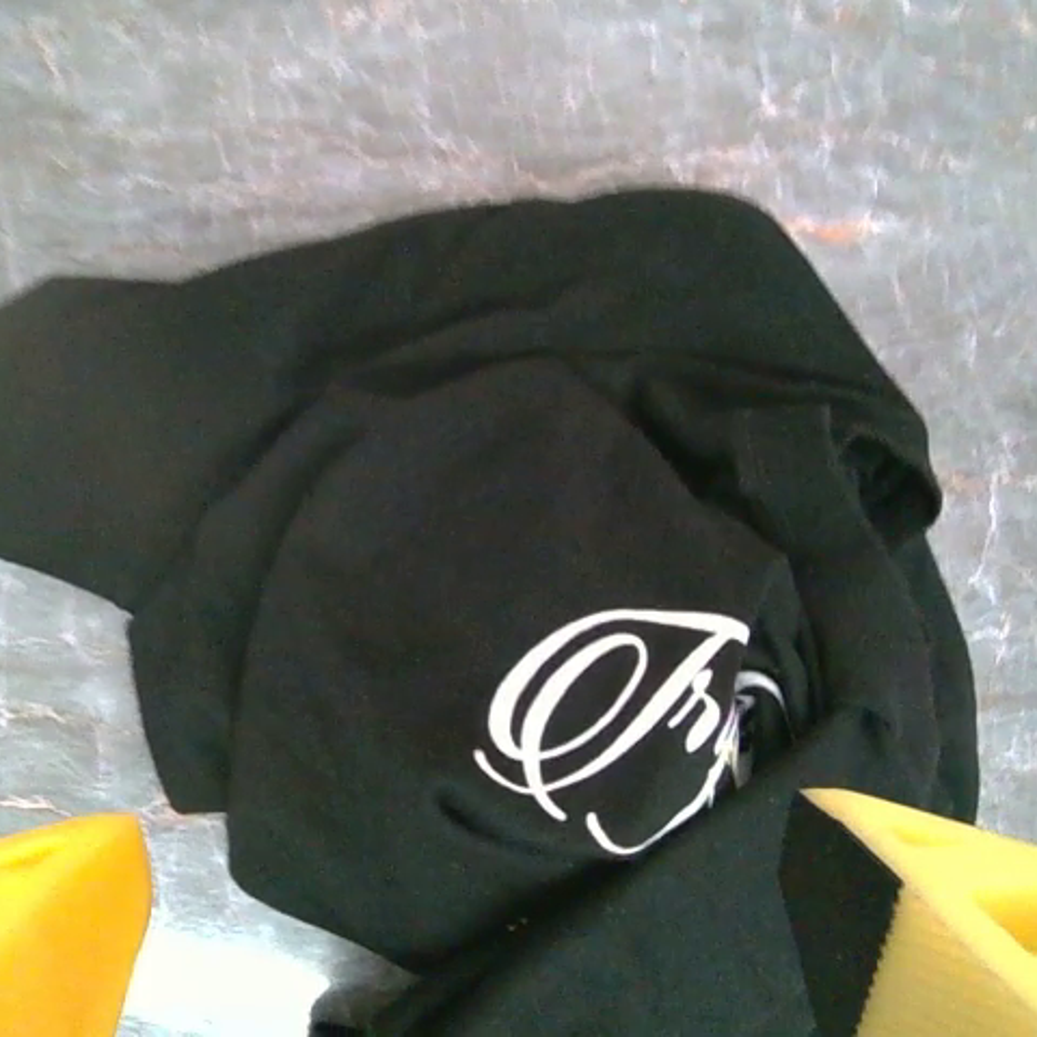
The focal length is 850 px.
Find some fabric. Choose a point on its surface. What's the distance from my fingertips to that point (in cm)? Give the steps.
Where the fingertips would meet: at (462, 835), depth ~ 9.4 cm
Fabric: at (454, 502), depth ~ 23.9 cm
Forward = object depth - fingertip depth = 23.9 - 9.4 = 14.5 cm
Right of the fingertips ~ 0.0 cm
Down from the fingertips ~ -4.0 cm
Straight-line distance = sqrt(forward**2 + right**2 + down**2) = sqrt(14.5**2 + 0.0**2 + (-4.0)**2) = 15.0 cm
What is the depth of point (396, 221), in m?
0.28
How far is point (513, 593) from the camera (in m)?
0.23
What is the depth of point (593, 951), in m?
0.21
